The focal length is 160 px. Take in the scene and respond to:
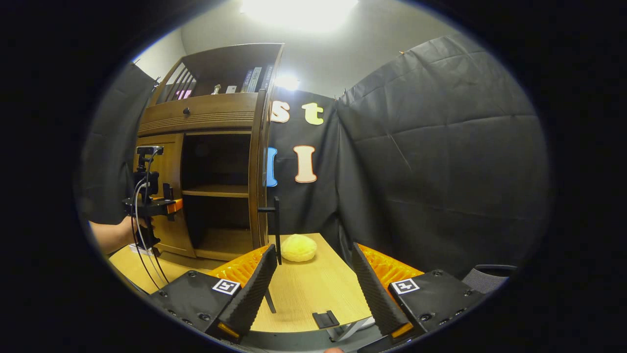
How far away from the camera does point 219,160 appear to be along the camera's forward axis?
65.6 centimetres

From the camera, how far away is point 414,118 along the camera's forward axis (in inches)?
22.95

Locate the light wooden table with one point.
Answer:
[303, 289]

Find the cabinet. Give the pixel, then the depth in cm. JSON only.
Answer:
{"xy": [215, 122], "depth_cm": 31.4}

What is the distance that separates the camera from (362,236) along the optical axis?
99.5 centimetres

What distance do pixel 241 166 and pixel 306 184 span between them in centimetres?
64.8

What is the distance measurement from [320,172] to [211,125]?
3.488 ft

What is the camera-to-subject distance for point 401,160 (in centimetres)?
69.8

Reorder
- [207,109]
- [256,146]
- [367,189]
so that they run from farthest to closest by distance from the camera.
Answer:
[367,189] > [207,109] > [256,146]

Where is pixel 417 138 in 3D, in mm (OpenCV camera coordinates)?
(468, -216, 585)

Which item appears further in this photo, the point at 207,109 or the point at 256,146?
the point at 207,109

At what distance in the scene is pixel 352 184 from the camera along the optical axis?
1.145 metres

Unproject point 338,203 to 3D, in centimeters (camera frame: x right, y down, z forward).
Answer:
(20.6, 22.8, 134.3)

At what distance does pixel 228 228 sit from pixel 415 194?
1.026 meters

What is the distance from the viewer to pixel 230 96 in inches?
12.64

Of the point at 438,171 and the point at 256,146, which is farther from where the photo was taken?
the point at 438,171

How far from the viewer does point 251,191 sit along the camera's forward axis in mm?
202

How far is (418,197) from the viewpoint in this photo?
23.98 inches

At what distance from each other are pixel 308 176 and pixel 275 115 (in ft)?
2.110
